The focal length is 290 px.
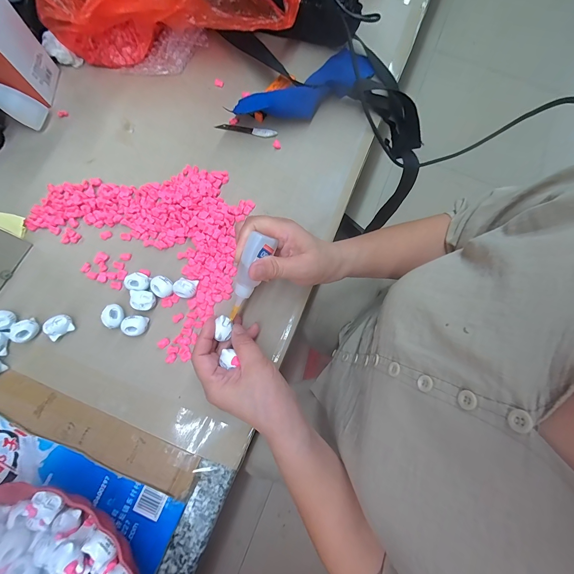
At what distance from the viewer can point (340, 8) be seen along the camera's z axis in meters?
0.378

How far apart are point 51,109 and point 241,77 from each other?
0.258 meters

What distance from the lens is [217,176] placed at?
0.368 meters

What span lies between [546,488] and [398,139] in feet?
1.427

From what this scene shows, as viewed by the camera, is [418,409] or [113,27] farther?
[113,27]

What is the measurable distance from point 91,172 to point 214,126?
0.557ft

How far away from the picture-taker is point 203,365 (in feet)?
0.893

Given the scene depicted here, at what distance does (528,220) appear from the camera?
21.3cm

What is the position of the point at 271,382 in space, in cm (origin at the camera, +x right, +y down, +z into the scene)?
(-1.4, 8.8, 26.7)

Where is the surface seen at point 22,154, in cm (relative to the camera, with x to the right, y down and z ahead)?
(-34.4, -17.3, 37.9)

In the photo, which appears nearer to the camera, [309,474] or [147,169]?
[309,474]

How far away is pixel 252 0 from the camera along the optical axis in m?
0.343

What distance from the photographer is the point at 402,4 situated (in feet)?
1.522

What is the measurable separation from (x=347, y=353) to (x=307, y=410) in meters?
0.144

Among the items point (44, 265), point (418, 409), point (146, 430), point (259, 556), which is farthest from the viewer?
point (259, 556)

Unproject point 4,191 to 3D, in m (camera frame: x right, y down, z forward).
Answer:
(-0.355, -0.120, 0.366)

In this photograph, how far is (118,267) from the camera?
0.343 meters

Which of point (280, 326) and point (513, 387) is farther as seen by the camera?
point (280, 326)

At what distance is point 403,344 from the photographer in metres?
0.242

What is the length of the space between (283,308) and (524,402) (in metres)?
0.230

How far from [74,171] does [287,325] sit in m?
0.340

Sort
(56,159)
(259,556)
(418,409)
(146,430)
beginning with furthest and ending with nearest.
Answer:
1. (259,556)
2. (56,159)
3. (146,430)
4. (418,409)

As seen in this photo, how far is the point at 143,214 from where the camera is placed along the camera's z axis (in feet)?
1.168
